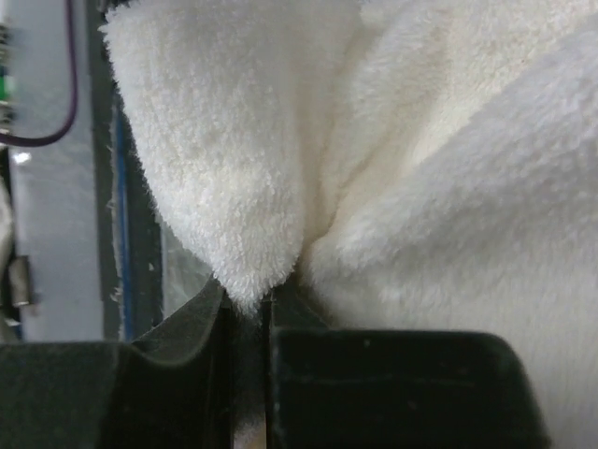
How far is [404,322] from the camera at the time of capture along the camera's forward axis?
0.110m

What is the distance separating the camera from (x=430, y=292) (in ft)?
0.340

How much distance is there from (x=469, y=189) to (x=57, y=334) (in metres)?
0.516

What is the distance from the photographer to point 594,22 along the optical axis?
8.4 cm

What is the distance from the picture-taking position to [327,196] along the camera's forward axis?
12.1 cm

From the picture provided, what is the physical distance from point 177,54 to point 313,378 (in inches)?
3.58

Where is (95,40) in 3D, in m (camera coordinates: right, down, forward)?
(-0.159, -0.144, 0.305)

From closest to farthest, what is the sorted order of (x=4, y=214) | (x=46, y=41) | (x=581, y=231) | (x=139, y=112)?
(x=581, y=231), (x=139, y=112), (x=46, y=41), (x=4, y=214)

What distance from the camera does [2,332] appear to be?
33.48 inches

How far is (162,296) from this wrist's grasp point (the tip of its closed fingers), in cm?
13.4

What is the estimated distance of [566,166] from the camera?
8.3 cm

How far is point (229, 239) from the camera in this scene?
4.16 inches

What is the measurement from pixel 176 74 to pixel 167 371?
0.256ft

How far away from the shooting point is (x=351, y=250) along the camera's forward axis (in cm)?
10.5

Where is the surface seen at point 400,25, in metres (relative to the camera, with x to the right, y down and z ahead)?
(0.028, -0.055, 0.113)

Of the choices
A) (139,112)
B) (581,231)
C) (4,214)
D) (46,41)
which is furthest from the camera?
(4,214)

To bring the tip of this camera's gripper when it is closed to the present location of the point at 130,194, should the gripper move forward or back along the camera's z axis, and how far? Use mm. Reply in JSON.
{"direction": "forward", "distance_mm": 130}

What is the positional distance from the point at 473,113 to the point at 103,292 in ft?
1.024

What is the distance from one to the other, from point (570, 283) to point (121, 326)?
292 mm

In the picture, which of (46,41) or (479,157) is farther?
(46,41)

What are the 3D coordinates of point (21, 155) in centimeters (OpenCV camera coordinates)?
(-39.9, -9.9, 55.4)

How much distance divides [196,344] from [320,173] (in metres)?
0.065

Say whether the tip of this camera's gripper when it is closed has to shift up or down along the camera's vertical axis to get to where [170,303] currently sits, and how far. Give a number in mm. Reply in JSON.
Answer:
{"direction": "down", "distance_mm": 31}

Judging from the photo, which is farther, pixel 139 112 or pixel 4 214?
pixel 4 214

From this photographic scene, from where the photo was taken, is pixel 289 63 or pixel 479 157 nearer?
pixel 479 157

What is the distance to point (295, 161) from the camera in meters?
0.109

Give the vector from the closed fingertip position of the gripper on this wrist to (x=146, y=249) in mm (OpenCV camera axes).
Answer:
(-88, -1, 120)
